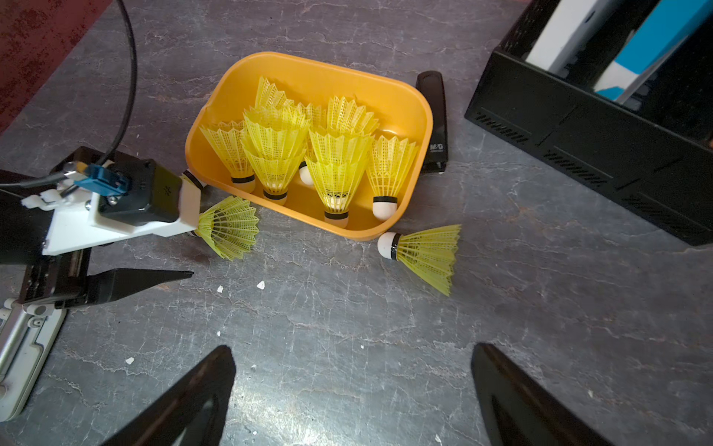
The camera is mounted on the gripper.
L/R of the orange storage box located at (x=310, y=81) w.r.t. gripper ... Left
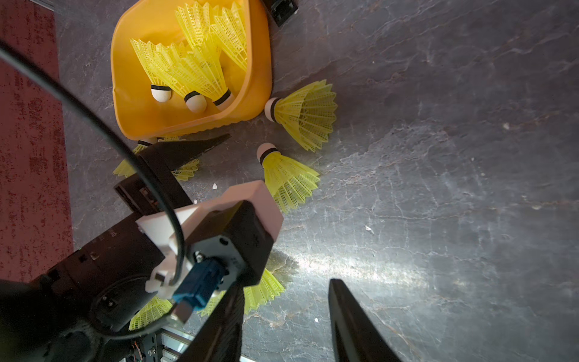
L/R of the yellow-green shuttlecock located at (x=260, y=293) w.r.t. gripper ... Left
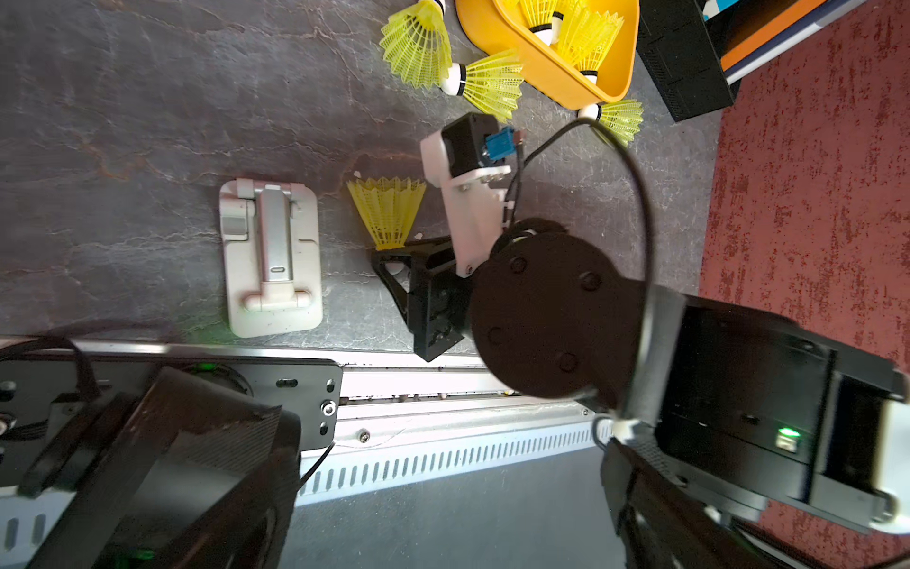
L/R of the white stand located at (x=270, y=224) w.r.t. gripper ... Left
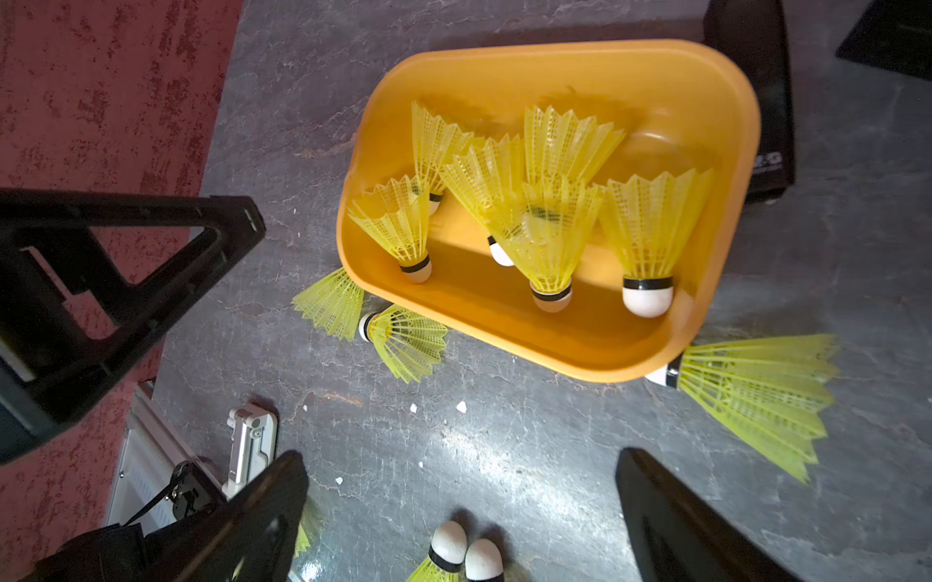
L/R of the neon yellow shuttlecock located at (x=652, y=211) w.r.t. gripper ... Right
